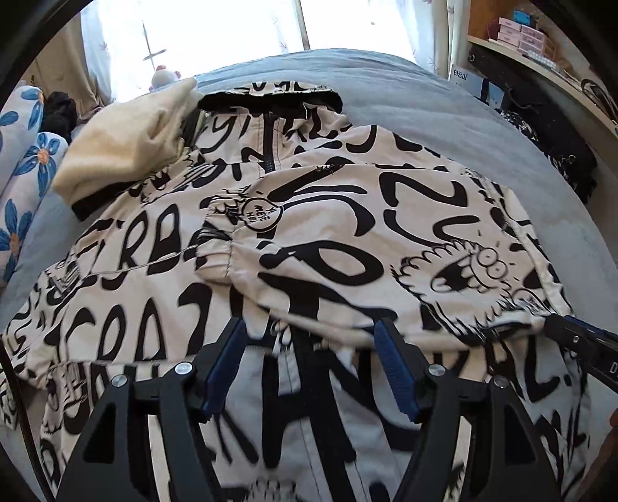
When you look at this picture and think about how far things are from the camera, which would you say is nearer, the spot at (x=470, y=139) or the spot at (x=341, y=372)? Reply in plain English.

The spot at (x=341, y=372) is nearer.

Need depth of the spot at (x=494, y=284) from the camera. (Unit: cm) Reply in plain English.

It's about 16.5 centimetres away.

Which of the spot at (x=128, y=266) and the spot at (x=358, y=392) is the camera farther from? Reply in plain English.

My answer is the spot at (x=128, y=266).

How far off is the spot at (x=264, y=384) from whoever took this picture (cm)? Reply in plain English.

I'd estimate 13.7 centimetres.

Quick one: depth of the spot at (x=349, y=462) (cm)? Reply in plain English.

The camera is 10.3 centimetres from the spot at (x=349, y=462).

What's the straight distance from the spot at (x=128, y=266) over to the spot at (x=264, y=384) (cm)? Reply in plain English.

Best guess: 19.5 centimetres.

Please determine how far apart the spot at (x=470, y=139) and the spot at (x=494, y=284) are. (Unit: cm) Reply in plain English.

32.8 centimetres

